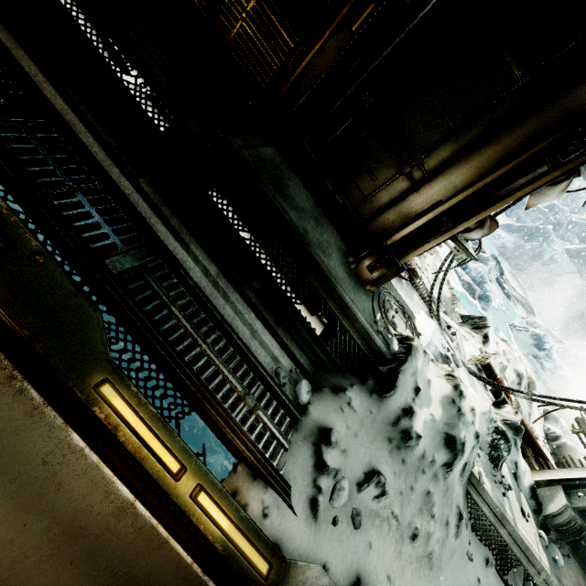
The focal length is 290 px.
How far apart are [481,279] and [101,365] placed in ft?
52.4

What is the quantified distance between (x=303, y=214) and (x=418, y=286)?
90.9 inches

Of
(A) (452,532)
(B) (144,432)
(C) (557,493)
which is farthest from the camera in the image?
(C) (557,493)

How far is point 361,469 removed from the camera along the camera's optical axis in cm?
227

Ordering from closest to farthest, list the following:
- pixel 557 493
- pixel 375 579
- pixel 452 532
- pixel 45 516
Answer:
1. pixel 45 516
2. pixel 375 579
3. pixel 452 532
4. pixel 557 493

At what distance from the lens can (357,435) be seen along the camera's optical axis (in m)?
2.38

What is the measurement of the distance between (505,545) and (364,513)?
2410mm

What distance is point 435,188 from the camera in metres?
2.84

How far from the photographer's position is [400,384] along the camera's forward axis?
8.82ft

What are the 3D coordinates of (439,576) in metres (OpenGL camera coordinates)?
(1.23, -2.39, -2.47)

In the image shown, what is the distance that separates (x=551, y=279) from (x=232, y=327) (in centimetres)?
4957

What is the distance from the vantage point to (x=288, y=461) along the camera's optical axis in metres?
2.05

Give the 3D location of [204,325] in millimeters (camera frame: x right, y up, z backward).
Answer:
(-627, -231, -2080)

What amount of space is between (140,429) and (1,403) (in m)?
0.58

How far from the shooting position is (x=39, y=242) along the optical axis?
1578mm

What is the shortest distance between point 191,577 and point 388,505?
155 cm

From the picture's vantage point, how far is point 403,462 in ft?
8.12

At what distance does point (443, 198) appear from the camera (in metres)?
2.85

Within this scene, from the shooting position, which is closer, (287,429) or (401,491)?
(287,429)

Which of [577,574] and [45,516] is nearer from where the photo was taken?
[45,516]

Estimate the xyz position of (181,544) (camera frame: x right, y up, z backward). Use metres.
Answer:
(-0.55, -1.25, -1.45)

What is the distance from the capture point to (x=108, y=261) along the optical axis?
1.81 m
